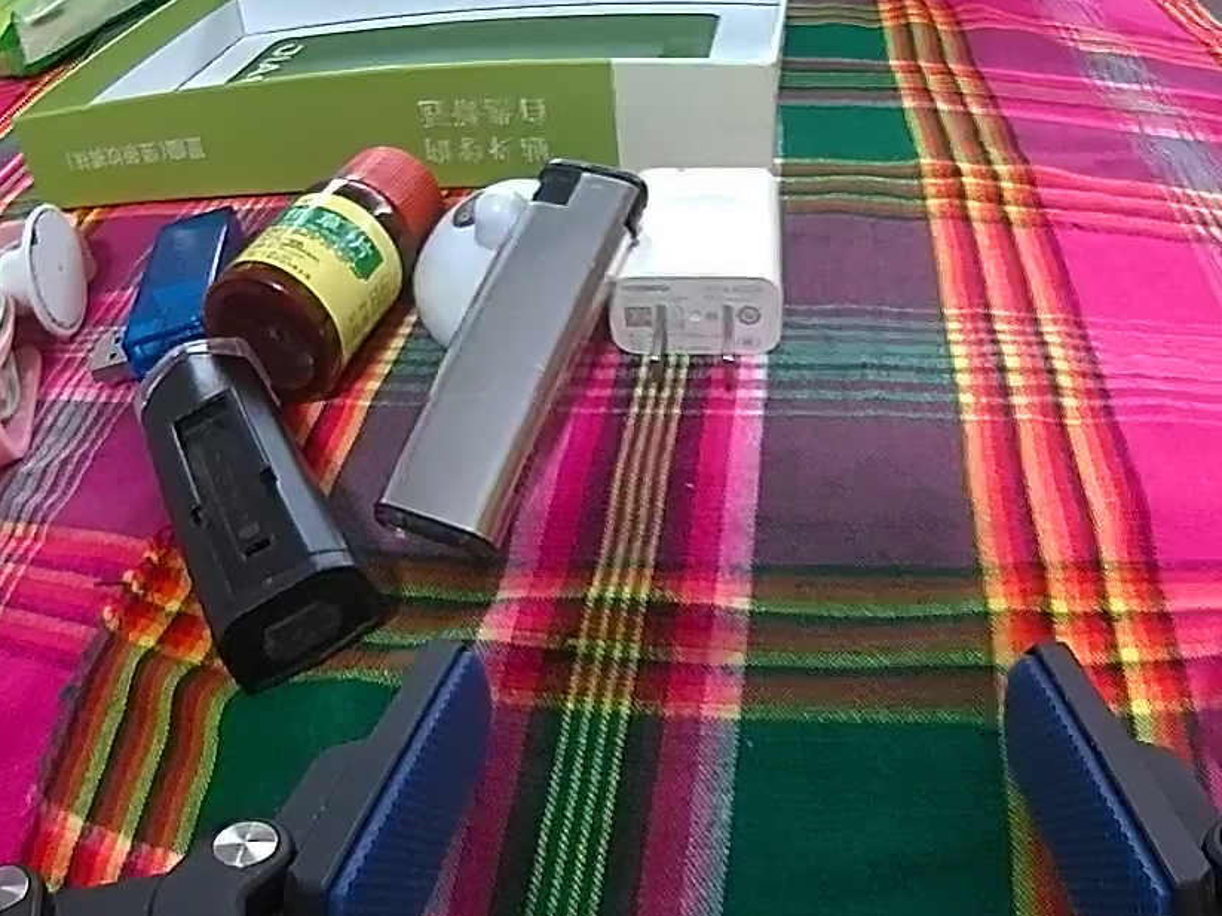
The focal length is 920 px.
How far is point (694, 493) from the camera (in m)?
0.15
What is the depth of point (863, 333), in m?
0.18
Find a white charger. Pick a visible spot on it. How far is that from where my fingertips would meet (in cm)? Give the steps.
Where the fingertips would meet: at (748, 676), depth: about 12.9 cm
White charger: at (701, 276), depth: about 16.4 cm
Forward = object depth - fingertip depth = 16.4 - 12.9 = 3.5 cm
Right of the fingertips: about -0.8 cm
Down from the fingertips: about -6.3 cm
Distance = sqrt(forward^2 + right^2 + down^2) = sqrt(3.5^2 + (-0.8)^2 + (-6.3)^2) = 7.3 cm
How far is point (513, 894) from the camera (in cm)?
10.1
